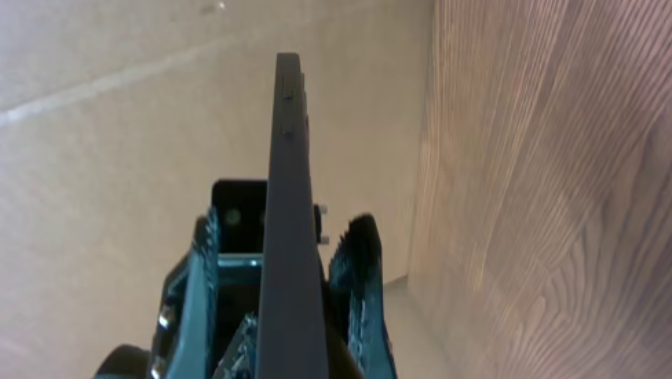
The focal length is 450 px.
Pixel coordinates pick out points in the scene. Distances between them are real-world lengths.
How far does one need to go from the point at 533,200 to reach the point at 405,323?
2.062 ft

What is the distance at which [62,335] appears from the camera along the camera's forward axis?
649 mm

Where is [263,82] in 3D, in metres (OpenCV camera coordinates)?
(-0.078, -0.115, 0.473)

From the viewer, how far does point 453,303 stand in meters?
0.804

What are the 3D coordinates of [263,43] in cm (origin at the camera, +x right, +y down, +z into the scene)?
(-7.3, -14.6, 44.0)

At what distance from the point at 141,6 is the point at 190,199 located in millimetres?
256

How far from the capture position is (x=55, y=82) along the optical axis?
377 millimetres

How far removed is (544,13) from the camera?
0.356 metres

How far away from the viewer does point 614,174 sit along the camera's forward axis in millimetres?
359

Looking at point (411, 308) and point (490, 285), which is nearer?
point (490, 285)

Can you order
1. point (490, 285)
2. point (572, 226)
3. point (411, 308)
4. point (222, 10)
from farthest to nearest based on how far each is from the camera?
1. point (411, 308)
2. point (490, 285)
3. point (572, 226)
4. point (222, 10)

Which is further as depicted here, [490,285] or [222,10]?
[490,285]

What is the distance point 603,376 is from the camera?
1.573ft

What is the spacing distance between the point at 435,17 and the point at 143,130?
0.339 meters

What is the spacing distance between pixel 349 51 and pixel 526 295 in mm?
359

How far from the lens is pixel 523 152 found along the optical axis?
452 millimetres

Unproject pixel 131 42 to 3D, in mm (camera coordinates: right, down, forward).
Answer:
(-182, -131, 381)

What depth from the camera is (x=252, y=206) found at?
0.225m

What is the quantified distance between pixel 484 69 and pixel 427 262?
18.47 inches

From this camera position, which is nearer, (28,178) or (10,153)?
(10,153)

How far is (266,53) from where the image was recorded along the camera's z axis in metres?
0.450

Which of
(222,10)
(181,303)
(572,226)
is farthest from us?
(572,226)

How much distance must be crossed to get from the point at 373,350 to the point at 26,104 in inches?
15.65
